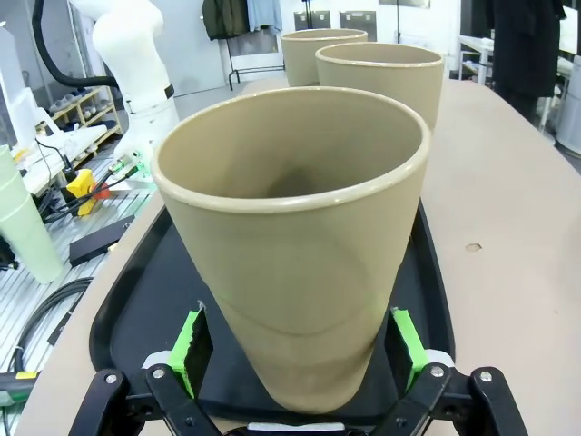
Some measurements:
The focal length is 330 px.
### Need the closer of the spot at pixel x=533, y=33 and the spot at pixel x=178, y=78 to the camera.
spot at pixel x=533, y=33

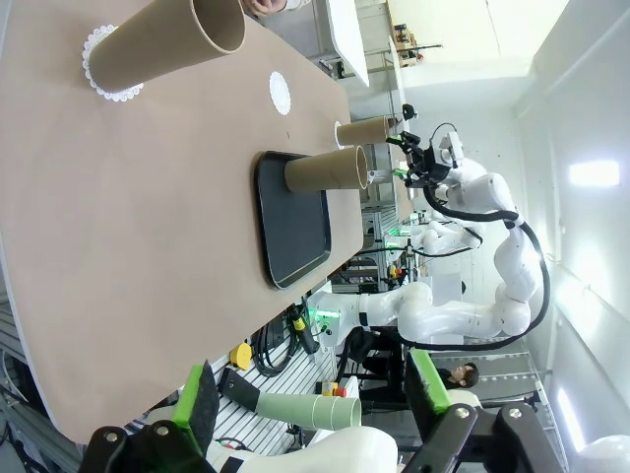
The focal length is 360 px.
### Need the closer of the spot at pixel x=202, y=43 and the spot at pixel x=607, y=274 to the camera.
spot at pixel x=202, y=43

